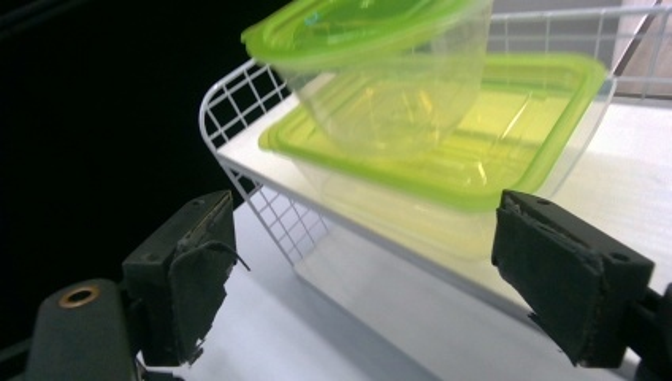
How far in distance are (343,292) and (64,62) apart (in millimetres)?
970

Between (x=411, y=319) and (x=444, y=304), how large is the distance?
0.120ft

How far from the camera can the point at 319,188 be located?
0.23 meters

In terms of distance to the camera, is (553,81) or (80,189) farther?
(80,189)

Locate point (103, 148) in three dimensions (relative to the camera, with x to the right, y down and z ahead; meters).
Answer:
(-0.681, -0.122, 1.006)

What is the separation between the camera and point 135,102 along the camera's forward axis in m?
1.02

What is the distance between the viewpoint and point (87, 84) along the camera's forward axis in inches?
36.65

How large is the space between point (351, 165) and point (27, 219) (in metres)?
1.16

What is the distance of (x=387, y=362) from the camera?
33.5cm

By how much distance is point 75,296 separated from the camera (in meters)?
0.06

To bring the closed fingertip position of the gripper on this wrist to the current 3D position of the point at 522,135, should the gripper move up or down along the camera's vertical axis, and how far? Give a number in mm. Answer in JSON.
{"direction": "up", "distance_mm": 30}

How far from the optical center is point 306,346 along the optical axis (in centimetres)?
37.4

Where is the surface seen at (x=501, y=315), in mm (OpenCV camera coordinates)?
(153, 115, 316)

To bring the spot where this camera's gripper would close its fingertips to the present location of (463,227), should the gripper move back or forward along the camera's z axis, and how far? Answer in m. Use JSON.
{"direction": "forward", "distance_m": 0.059}

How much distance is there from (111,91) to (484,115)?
109.7 cm

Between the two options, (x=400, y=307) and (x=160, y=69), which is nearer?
(x=400, y=307)

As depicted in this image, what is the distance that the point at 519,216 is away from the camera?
84mm

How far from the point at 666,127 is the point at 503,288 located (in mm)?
129

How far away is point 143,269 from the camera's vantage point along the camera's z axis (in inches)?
2.57

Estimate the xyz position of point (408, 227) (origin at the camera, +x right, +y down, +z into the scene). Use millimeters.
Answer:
(39, 20, 184)

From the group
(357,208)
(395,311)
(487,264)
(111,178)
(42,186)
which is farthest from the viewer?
(111,178)

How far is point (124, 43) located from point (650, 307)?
46.42 inches

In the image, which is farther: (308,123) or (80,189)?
(80,189)

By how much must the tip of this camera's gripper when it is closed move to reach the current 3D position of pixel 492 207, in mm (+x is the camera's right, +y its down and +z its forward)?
(44, -1, 3)

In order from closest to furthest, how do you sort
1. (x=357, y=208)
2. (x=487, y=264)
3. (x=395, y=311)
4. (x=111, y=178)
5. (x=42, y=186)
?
(x=487, y=264) → (x=357, y=208) → (x=395, y=311) → (x=42, y=186) → (x=111, y=178)

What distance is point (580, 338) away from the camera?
0.07 meters

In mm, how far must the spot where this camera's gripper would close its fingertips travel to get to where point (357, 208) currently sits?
95
